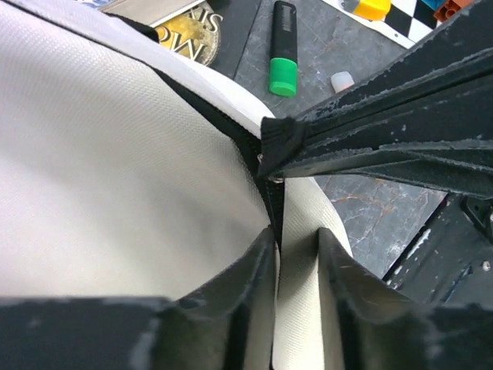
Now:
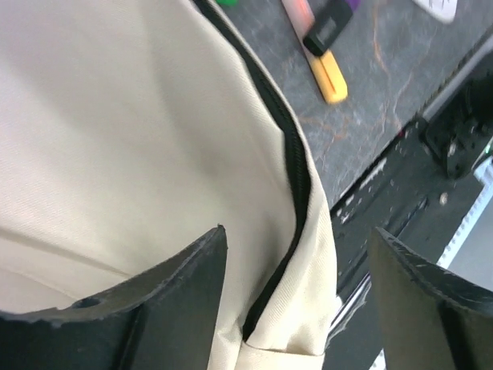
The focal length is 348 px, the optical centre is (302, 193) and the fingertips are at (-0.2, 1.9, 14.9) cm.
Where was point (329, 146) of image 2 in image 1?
[378, 219]
